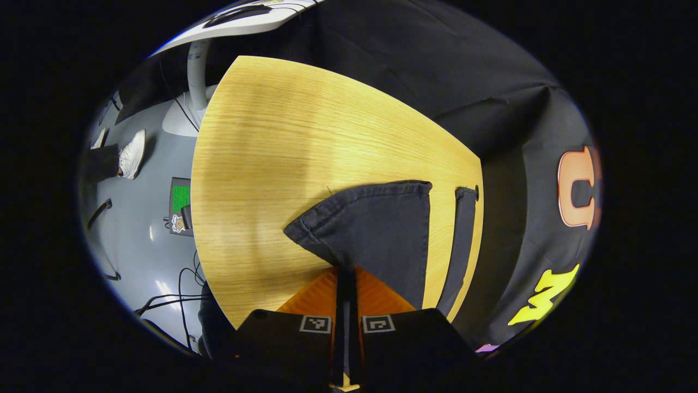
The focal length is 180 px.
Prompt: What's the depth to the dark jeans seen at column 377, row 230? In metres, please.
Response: 0.164

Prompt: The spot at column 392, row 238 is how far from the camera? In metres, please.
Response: 0.177

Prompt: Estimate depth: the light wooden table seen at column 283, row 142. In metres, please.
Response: 0.116

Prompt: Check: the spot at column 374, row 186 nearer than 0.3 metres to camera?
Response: Yes

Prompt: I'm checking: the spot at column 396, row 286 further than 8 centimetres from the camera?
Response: Yes

